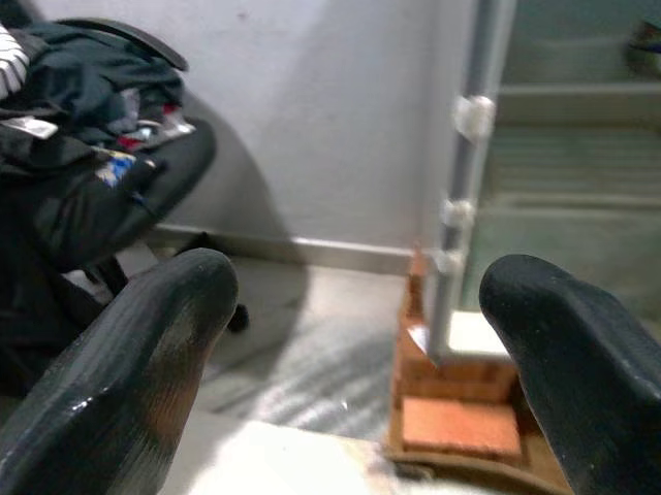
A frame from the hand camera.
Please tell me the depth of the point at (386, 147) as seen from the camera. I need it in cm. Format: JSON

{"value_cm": 96.8}

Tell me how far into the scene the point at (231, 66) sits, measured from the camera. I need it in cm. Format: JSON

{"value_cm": 93.9}

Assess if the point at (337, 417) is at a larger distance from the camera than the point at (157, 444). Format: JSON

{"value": true}

